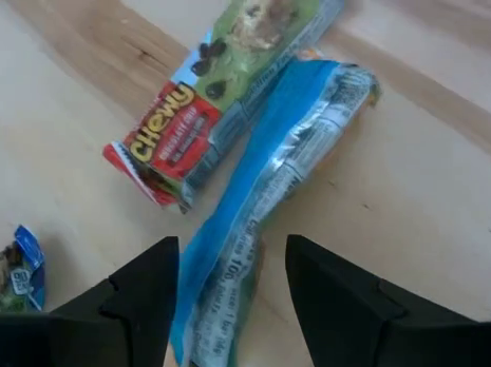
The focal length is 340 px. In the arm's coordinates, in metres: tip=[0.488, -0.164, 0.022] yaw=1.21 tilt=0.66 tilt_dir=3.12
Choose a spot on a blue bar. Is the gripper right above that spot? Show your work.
Blue bar: at (269, 211)
Spot straight below the gripper: (234, 252)
Error right in the image ≈ 0.012 m
Error up in the image ≈ 0.011 m
Image right, in the arm's axes = (cos(yaw), sin(yaw)) = (cos(1.21), sin(1.21)) = (0.353, 0.936)
Image up, in the arm's axes = (-sin(yaw), cos(yaw)) = (-0.936, 0.353)
Move = error right * image right + error up * image up = 0.012 * (0.353, 0.936) + 0.011 * (-0.936, 0.353) = (-0.006, 0.015) m
Goal = tip + move = (0.488, -0.164) + (-0.006, 0.015) = (0.482, -0.149) m
Distance to move = sqrt((-0.006)^2 + 0.015^2) = 0.016 m
Lined up (within 0.02 m)? 0.016 < 0.02, so yes
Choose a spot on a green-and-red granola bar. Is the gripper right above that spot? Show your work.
Green-and-red granola bar: at (212, 111)
Spot straight below the gripper: (234, 252)
Error right in the image ≈ -0.006 m
Error up in the image ≈ 0.050 m
Image right, in the arm's axes = (cos(yaw), sin(yaw)) = (cos(1.21), sin(1.21)) = (0.353, 0.936)
Image up, in the arm's axes = (-sin(yaw), cos(yaw)) = (-0.936, 0.353)
Move = error right * image right + error up * image up = -0.006 * (0.353, 0.936) + 0.050 * (-0.936, 0.353) = (-0.049, 0.012) m
Goal = tip + move = (0.488, -0.164) + (-0.049, 0.012) = (0.439, -0.152) m
Distance to move = sqrt((-0.049)^2 + 0.012^2) = 0.050 m
Lined up (within 0.02 m)? 0.050 >= 0.02, so no
